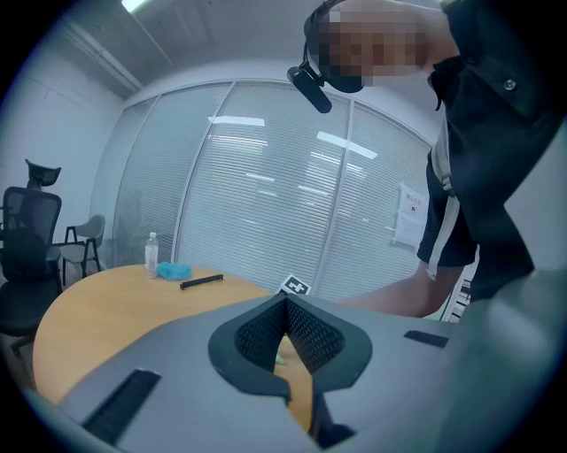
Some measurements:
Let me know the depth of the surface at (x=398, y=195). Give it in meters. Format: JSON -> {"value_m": 0.863}
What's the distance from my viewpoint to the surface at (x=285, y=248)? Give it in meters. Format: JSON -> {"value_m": 0.871}
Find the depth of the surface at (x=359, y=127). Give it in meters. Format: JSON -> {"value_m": 0.864}
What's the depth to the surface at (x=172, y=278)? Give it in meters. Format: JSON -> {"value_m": 0.543}
